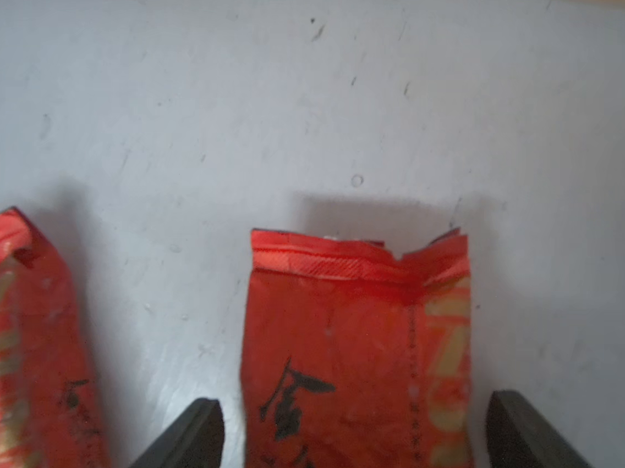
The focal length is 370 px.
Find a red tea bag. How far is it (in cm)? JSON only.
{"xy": [357, 319], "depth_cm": 8.4}
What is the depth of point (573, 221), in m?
0.10
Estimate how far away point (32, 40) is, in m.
0.14
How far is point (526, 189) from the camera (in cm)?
10.4
